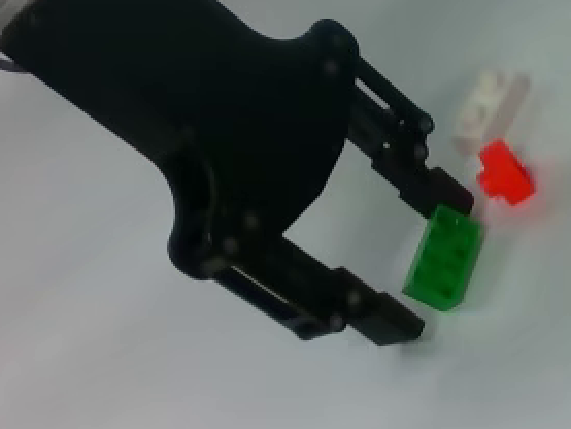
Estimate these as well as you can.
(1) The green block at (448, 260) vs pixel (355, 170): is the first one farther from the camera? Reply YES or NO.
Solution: NO.
